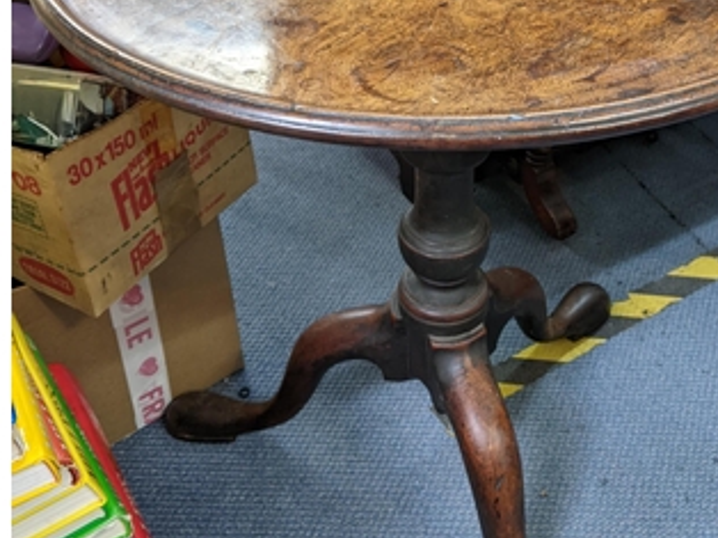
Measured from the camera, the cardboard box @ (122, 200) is 1.6 metres away.
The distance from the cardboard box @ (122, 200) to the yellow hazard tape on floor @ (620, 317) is 0.7 metres.
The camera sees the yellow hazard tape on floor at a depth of 2.0 metres.
